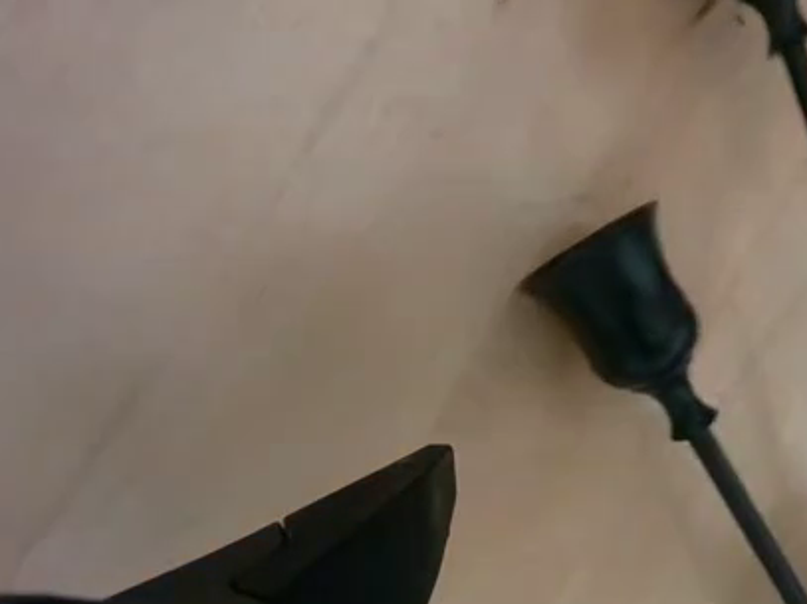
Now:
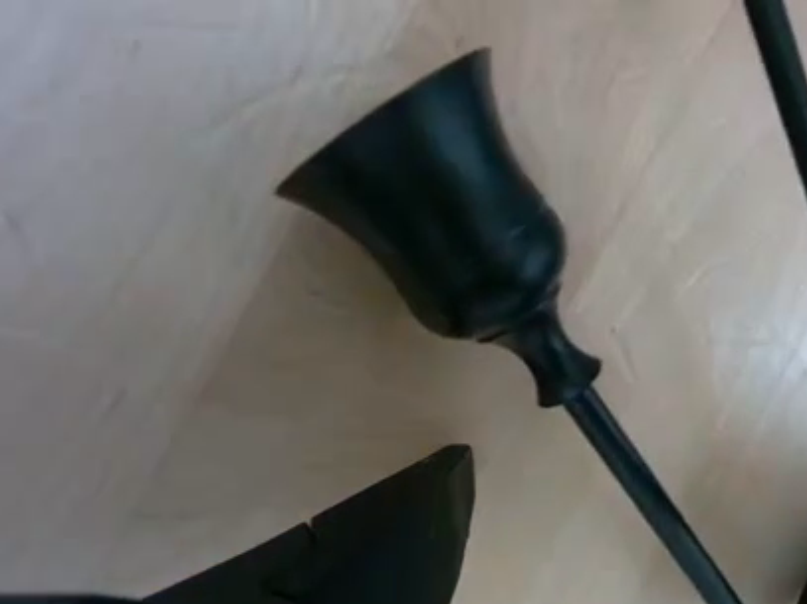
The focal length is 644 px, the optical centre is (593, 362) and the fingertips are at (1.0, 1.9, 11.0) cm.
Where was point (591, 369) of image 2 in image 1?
[709, 417]
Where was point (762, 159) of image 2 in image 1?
out of view
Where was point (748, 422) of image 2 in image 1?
out of view
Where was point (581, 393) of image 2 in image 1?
[702, 433]
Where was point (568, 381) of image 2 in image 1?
[693, 423]
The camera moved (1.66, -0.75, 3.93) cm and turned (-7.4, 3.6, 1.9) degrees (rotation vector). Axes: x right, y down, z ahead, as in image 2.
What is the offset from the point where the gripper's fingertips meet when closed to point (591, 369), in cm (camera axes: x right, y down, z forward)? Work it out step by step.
Same point in image 1: (709, 417)
Lens distortion: small
Without the rotation = (709, 417) rotated by (7.4, -3.6, -1.9) degrees = (668, 330)
Shift in x = 668 − 591 = 77 px
Pixels from centre = 668 − 593 = 75 px
Depth = (focal length × move right − pixels from centre × move ahead) ÷ shift = (644 × 1.66 − 75 × 3.93) ÷ 77 = (1069.04 − 294.75) ÷ 77 = 774.29 ÷ 77 = 10.1 cm
Right of the camera = (x − centre x) × depth ÷ focal length = (591 − 593) × 10.1 ÷ 644 = 0.0 cm
Down from the camera = (y − centre y) × depth ÷ focal length = (369 − 362) × 10.1 ÷ 644 = 0.1 cm
Offset = (right, down, depth) − fingertips = (0.0, 0.1, 10.1) − (1.0, 1.9, 11.0) = (-1.0, -1.8, -0.9) cm
Would closing now pinch that exact spot? no
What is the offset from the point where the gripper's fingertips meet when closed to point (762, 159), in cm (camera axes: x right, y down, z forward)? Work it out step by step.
Same point in image 1: out of view, so can't triangulate
Depth ≈ 13.5 cm
Right of the camera = (x − centre x) × depth ÷ focal length = (762 − 593) × 13.5 ÷ 644 = 3.5 cm
Down from the camera = (y − centre y) × depth ÷ focal length = (159 − 362) × 13.5 ÷ 644 = -4.3 cm
Offset = (right, down, depth) − fingertips = (3.5, -4.3, 13.5) − (1.0, 1.9, 11.0) = (2.5, -6.2, 2.5) cm
Would closing now pinch that exact spot? no
